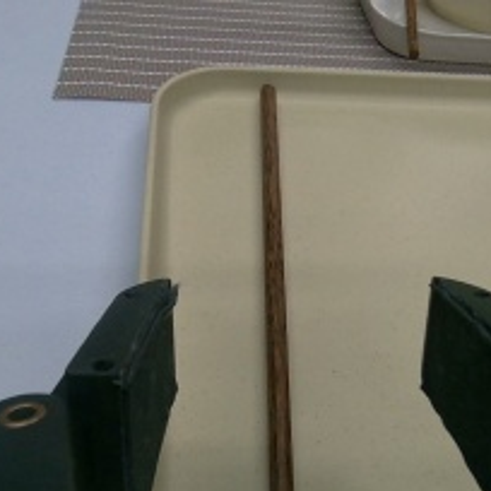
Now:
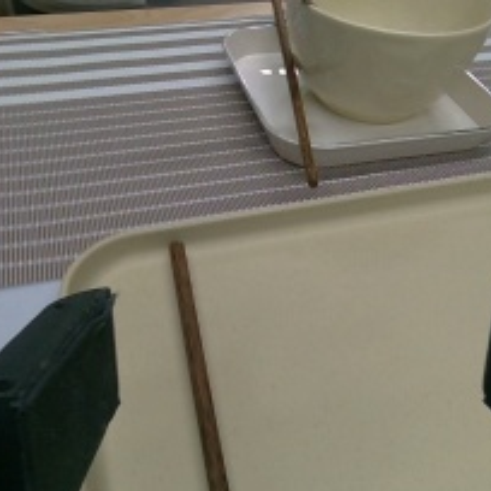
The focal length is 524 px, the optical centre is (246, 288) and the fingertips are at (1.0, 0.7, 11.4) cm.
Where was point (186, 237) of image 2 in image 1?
[279, 82]
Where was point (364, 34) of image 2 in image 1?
out of view
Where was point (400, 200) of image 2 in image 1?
out of view
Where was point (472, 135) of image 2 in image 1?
out of view
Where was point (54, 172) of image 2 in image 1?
[164, 20]
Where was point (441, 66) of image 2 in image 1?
out of view
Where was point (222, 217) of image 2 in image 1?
[316, 71]
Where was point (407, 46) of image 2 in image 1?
out of view
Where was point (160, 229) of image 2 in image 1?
[254, 71]
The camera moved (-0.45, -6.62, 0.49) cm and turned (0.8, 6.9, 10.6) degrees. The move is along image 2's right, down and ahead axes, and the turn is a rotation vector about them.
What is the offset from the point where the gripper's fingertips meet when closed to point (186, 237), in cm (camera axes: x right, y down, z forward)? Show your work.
Same point in image 1: (279, 82)
Lens distortion: small
Without the rotation = (279, 82) rotated by (-0.8, -6.9, -10.6) degrees = (178, 93)
Parallax in y = 93 - 237 = -144 px
Pixels from centre = 93 - 288 = -195 px
Depth = (focal length × move down - pixels from centre × move ahead) / parallax = (524 × (-6.62) - (-195) × 0.49) / (-144) = (-3468.88 - (-95.55)) / (-144) = -3373.33 / (-144) = 23.4 cm
Right of the camera = (x - centre x) × depth / focal length = (186 - 246) × 23.4 / 524 = -2.7 cm
Down from the camera = (y - centre y) × depth / focal length = (237 - 288) × 23.4 / 524 = -2.3 cm
Offset = (right, down, depth) - fingertips = (-2.7, -2.3, 23.4) - (1.0, 0.7, 11.4) = (-3.7, -3.0, 12.0) cm
Between the fingers? no
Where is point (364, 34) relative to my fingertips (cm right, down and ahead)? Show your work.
Same point in image 1: out of view, so can't triangulate
Depth by eye ≈ 25.8 cm
Right of the camera = (x - centre x) × depth / focal length = (364 - 246) × 25.8 / 524 = 5.8 cm
Down from the camera = (y - centre y) × depth / focal length = (34 - 288) × 25.8 / 524 = -12.5 cm
Offset = (right, down, depth) - fingertips = (5.8, -12.5, 25.8) - (1.0, 0.7, 11.4) = (4.8, -13.2, 14.4) cm
Between the fingers? no
